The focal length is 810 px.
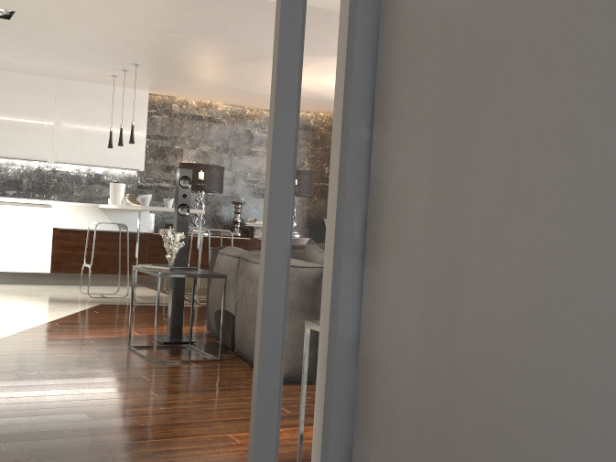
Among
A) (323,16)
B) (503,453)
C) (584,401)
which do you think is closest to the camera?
(584,401)

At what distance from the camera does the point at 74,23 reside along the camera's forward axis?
22.7 feet

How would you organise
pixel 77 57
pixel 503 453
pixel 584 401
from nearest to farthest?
pixel 584 401, pixel 503 453, pixel 77 57

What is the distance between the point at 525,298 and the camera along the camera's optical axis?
1.36m

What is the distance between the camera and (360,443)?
81.2 inches

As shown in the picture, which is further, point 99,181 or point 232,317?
point 99,181

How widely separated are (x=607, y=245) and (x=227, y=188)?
33.9 feet

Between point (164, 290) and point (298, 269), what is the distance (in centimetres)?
774

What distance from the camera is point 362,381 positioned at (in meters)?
2.07

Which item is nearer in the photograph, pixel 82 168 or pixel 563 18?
pixel 563 18

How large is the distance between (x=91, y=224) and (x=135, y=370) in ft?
14.2

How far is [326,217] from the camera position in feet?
6.84

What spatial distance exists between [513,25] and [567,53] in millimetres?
194

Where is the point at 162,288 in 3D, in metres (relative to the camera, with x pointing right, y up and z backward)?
(-1.82, -0.72, -10.15)

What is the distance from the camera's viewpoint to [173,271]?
5.24 metres

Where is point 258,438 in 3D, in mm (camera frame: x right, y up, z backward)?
(-123, -516, -2003)

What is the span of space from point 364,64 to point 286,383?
33.5 inches

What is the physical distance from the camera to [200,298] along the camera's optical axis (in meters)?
9.19

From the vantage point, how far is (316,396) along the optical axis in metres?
2.09

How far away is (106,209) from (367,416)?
27.3ft

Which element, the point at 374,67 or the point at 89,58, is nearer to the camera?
the point at 374,67

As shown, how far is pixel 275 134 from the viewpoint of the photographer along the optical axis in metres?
1.99

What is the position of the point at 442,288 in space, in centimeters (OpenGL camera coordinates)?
(28, -12, -167)
